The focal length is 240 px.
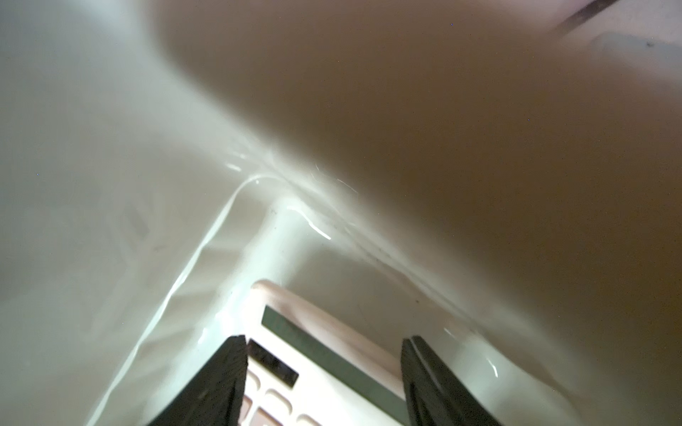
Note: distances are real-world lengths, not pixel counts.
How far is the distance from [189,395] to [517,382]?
166 mm

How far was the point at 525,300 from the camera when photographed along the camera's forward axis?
13.6 centimetres

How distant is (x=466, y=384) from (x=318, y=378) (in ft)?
0.295

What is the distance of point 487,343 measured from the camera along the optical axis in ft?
0.454

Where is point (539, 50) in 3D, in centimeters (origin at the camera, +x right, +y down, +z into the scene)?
(12.4, -8.9, 14.1)

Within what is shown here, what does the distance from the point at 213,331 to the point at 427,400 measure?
0.149 meters

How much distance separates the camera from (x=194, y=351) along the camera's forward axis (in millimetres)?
173

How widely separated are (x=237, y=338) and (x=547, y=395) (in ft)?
0.555

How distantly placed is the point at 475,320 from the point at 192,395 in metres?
0.145

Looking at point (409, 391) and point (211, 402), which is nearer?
point (211, 402)

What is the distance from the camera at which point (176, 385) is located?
17.4cm

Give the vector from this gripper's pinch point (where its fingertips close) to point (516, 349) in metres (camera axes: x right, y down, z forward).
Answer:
(0.106, 0.022, 0.041)

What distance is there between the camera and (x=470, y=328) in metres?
0.140

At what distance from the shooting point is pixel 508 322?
0.137m

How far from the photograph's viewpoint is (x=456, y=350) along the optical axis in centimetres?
14.1

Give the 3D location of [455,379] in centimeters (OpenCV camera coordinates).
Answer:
(3.7, 4.5, 6.9)

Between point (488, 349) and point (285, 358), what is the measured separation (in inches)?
4.57

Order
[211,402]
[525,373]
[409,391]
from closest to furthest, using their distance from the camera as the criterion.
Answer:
[211,402], [409,391], [525,373]

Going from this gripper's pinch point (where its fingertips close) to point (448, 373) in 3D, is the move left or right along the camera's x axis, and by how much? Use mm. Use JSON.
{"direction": "right", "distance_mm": 35}

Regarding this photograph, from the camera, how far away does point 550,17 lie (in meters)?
0.140

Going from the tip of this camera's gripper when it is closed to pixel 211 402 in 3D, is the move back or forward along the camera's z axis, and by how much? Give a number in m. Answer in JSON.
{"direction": "back", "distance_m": 0.027}

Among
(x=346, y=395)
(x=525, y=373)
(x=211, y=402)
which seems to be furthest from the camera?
(x=525, y=373)

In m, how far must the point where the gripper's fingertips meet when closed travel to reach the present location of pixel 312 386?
0.039

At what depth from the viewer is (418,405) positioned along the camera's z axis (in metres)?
0.084

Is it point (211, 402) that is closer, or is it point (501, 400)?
point (211, 402)

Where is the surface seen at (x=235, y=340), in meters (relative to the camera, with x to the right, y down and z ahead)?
(-0.034, 0.044, 0.088)

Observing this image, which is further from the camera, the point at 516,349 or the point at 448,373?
the point at 516,349
